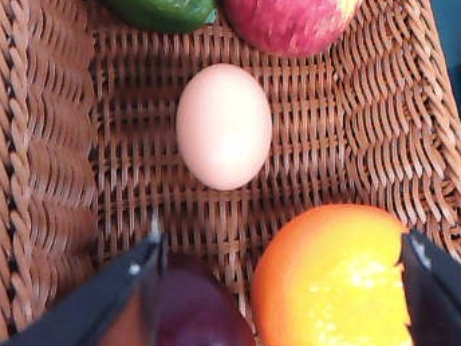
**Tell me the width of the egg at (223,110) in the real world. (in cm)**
4.3 centimetres.

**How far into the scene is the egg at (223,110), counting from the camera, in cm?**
26.7 centimetres.

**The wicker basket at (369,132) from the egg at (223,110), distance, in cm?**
8.4 centimetres.

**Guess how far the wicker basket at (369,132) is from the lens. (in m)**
0.312 metres.

